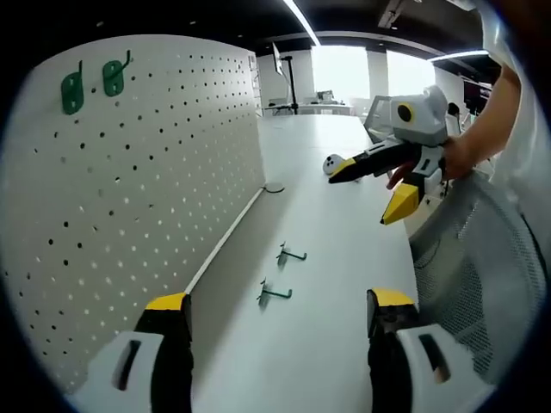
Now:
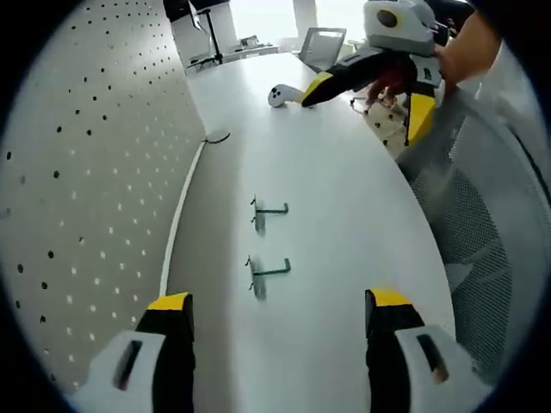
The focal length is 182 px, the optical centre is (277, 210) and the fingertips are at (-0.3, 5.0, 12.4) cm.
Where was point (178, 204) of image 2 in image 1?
[224, 235]
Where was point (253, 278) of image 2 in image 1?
[262, 293]
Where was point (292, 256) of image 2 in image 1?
[296, 289]
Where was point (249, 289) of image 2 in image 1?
[256, 299]
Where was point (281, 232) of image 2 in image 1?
[295, 271]
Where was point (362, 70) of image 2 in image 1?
[382, 159]
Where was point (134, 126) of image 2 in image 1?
[201, 155]
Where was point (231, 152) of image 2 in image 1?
[280, 202]
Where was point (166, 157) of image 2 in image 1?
[219, 187]
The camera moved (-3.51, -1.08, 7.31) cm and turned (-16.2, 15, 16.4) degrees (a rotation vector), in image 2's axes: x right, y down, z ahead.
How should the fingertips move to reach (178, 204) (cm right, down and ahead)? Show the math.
In image 1: (224, 235)
Lens distortion: too large to triangulate
Depth by eye ≈ 24.6 cm
Right of the camera ≈ -15.0 cm
Down from the camera ≈ -0.9 cm
From the fingertips = (right, down, depth) - fingertips = (-15.0, -0.9, 24.6) - (-0.3, 5.0, 12.4) = (-14.7, -5.9, 12.2) cm
Between the fingers? no
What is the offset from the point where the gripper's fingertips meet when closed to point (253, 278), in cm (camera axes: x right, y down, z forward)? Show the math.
In image 1: (262, 293)
Lens distortion: too large to triangulate
Depth by eye ≈ 18.1 cm
Right of the camera ≈ -2.6 cm
Down from the camera ≈ 7.2 cm
From the fingertips = (right, down, depth) - fingertips = (-2.6, 7.2, 18.1) - (-0.3, 5.0, 12.4) = (-2.3, 2.2, 5.7) cm
Between the fingers? no
